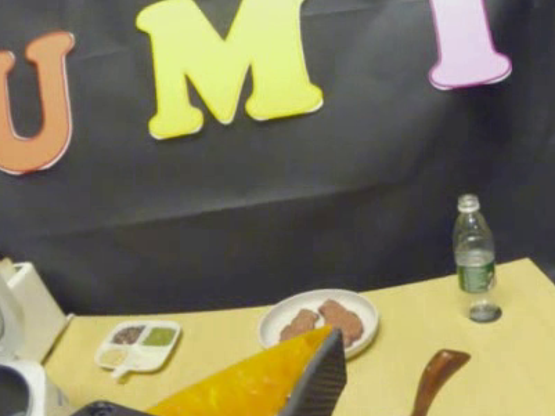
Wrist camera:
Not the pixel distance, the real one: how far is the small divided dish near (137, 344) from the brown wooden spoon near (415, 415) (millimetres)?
Straight line: 575 millimetres.
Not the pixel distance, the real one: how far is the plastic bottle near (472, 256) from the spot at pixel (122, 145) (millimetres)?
Straight line: 724 millimetres.
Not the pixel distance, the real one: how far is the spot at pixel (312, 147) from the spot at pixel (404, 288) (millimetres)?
Straight line: 356 millimetres.
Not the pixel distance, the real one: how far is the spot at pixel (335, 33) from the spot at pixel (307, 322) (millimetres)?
Straight line: 618 millimetres.
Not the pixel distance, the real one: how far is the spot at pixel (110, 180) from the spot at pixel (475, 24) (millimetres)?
Straight line: 856 millimetres.
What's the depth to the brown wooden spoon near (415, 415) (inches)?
It's 14.7 inches away.
